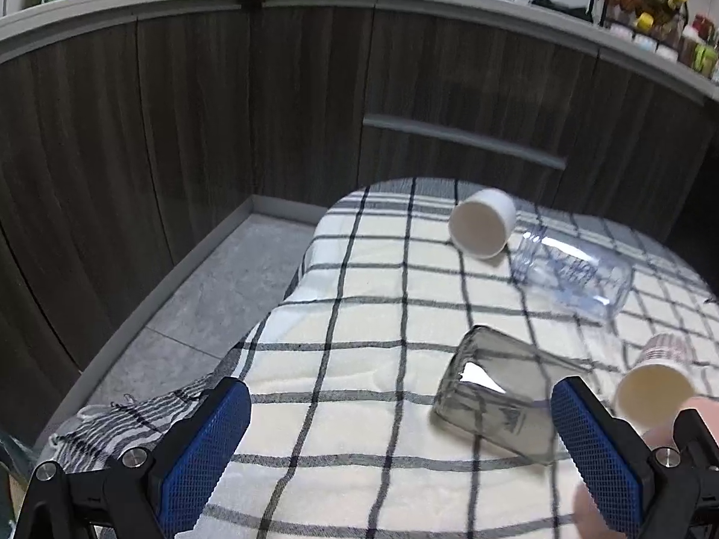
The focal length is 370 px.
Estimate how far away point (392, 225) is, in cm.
44.3
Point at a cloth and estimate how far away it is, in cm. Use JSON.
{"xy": [352, 520], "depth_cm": 18.4}
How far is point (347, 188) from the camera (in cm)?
114.9
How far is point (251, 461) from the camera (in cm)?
20.2
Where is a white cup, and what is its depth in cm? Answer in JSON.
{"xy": [483, 221], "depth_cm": 38.9}
